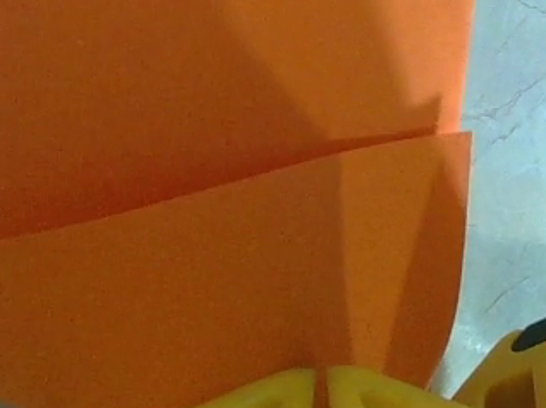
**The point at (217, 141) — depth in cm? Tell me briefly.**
The camera sees the point at (217, 141) at a depth of 8.0cm.

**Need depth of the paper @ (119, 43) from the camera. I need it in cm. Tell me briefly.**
Measured from the camera, the paper @ (119, 43) is 6.9cm away.

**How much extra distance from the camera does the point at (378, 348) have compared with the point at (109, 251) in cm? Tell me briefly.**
The extra depth of the point at (378, 348) over the point at (109, 251) is 2.9cm.

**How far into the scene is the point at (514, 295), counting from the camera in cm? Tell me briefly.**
The point at (514, 295) appears at a camera distance of 14.4cm.

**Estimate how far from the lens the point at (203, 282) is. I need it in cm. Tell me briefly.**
The range from the camera to the point at (203, 282) is 8.1cm.

